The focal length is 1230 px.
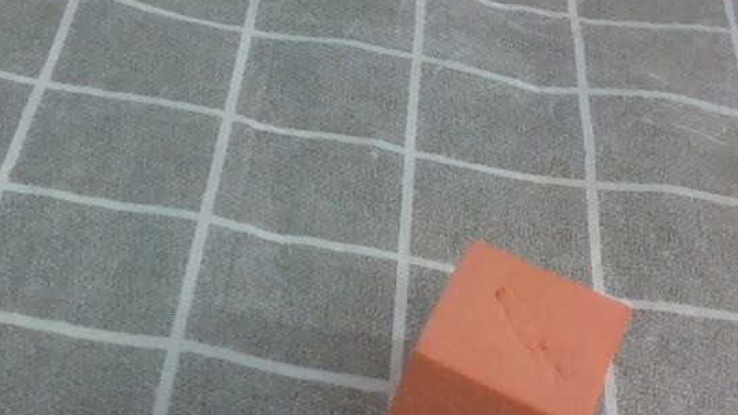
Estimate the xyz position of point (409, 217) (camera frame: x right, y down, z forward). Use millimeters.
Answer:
(10, 2, 307)

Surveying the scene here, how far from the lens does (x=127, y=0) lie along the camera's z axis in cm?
35.0

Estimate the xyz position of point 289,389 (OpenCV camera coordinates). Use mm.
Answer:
(-17, 39, 259)

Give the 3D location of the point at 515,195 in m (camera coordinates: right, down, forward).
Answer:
(0.038, -0.003, 0.321)

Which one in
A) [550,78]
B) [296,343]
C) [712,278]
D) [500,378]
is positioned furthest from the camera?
[550,78]

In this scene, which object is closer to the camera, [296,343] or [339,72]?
[296,343]

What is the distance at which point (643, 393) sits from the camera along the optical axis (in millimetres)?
279

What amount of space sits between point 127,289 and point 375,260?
60 millimetres

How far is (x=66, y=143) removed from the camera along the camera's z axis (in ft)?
0.988

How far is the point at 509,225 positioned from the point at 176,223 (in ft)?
0.276

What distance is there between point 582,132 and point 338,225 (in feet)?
0.278

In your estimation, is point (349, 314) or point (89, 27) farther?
point (89, 27)

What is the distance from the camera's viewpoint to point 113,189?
11.54 inches

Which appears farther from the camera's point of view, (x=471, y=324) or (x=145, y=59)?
(x=145, y=59)

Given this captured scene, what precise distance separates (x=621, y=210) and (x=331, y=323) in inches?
3.63

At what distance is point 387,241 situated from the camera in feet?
0.979

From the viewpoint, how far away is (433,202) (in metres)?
0.313

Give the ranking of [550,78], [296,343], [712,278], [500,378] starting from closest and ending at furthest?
[500,378]
[296,343]
[712,278]
[550,78]

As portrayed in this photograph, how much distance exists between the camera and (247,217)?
295 millimetres

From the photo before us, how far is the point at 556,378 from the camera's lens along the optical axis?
0.229m

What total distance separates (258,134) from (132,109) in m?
0.033

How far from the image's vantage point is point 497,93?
352mm

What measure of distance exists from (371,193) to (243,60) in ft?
0.195
